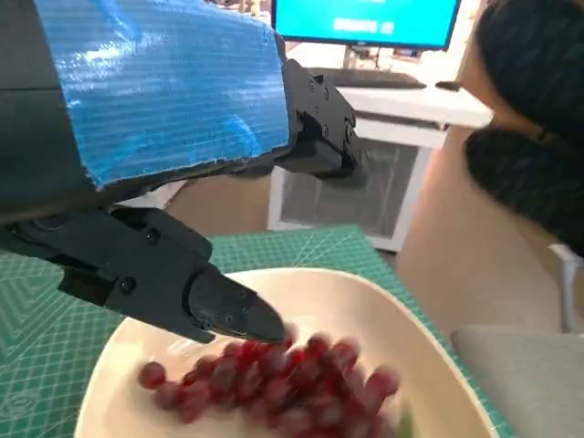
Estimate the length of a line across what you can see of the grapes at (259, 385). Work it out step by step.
Actual span ≈ 16.8 cm
Edges: (140, 385), (398, 385)
Apparent span = 398 − 140 = 258 px
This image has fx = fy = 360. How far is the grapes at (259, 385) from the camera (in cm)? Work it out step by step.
Distance = focal length × actual span / apparent span = 360 × 16.8 / 258 = 23.4 cm
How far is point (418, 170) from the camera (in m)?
1.486
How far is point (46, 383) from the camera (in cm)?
25.9
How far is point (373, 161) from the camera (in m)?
1.491
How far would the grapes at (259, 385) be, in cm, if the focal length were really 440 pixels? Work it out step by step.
Distance = focal length × actual span / apparent span = 440 × 16.8 / 258 = 28.7 cm
